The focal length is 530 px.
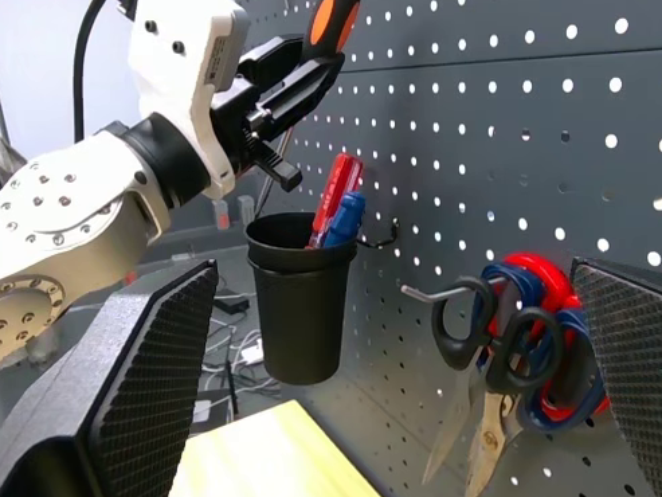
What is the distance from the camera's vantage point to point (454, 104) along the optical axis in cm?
30.3

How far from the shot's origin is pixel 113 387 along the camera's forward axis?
6.7 centimetres

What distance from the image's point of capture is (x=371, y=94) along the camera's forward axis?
0.375 metres

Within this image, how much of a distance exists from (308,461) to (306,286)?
0.284m

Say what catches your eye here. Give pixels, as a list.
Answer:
- black cup (302, 306)

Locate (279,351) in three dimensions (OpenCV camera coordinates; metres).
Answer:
(-0.037, 0.076, 0.398)

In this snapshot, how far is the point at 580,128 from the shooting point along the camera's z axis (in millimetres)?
234

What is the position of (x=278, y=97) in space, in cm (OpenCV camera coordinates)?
(-3.1, -9.2, 31.8)

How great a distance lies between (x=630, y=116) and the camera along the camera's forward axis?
212mm

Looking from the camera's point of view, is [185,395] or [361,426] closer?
[185,395]

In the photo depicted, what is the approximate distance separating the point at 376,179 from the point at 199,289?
30.9 cm

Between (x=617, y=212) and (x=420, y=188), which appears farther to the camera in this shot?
(x=420, y=188)

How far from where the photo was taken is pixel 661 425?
78 millimetres

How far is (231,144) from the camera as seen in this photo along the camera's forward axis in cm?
29.9

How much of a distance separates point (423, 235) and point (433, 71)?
10.8cm

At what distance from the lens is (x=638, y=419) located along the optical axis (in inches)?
3.30

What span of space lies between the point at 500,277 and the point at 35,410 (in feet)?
0.761

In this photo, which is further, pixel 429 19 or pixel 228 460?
pixel 228 460
